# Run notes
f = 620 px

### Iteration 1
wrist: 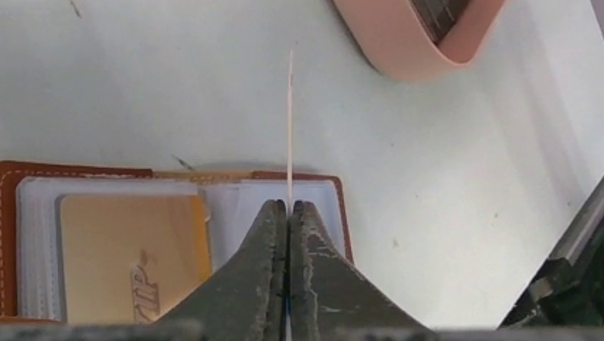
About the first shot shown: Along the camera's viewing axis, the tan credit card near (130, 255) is 20 cm out.

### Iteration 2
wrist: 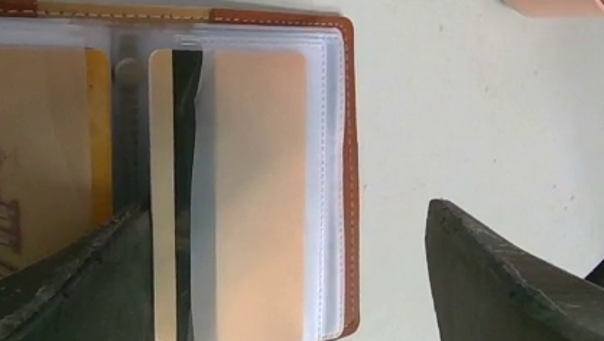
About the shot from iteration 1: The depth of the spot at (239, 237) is 23 cm.
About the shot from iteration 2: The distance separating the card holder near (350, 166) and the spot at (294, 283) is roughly 4 cm.
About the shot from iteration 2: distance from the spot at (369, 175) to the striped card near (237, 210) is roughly 7 cm
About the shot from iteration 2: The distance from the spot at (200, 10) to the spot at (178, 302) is 7 cm.
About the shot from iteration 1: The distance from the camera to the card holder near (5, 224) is 18 cm.
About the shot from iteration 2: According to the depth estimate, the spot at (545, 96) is 31 cm from the camera.
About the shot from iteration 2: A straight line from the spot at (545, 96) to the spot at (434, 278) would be 20 cm long.
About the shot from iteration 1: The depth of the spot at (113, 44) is 23 cm.
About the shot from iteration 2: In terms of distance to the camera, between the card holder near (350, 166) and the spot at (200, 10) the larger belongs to the card holder near (350, 166).
